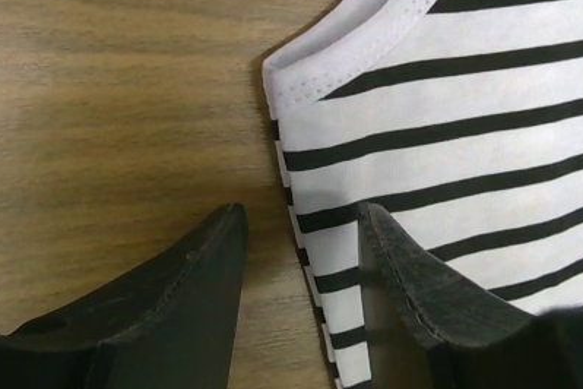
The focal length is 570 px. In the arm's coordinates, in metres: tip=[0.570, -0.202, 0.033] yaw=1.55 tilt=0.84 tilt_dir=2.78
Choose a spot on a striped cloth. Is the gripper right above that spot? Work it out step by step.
Striped cloth: pixel (547, 75)
Going straight down, the gripper lands at: (291, 206)
Error right in the image ≈ 0.082 m
Error up in the image ≈ 0.036 m
Image right, in the arm's axes = (cos(yaw), sin(yaw)) = (cos(1.55), sin(1.55)) = (0.021, 1.000)
Image up, in the arm's axes = (-sin(yaw), cos(yaw)) = (-1.000, 0.021)
Move = error right * image right + error up * image up = 0.082 * (0.021, 1.000) + 0.036 * (-1.000, 0.021) = (-0.034, 0.083) m
Goal = tip + move = (0.570, -0.202) + (-0.034, 0.083) = (0.536, -0.119) m
Length of the move = sqrt((-0.034)^2 + 0.083^2) = 0.090 m
Lined up (within 0.02 m)? 0.090 >= 0.02, so no
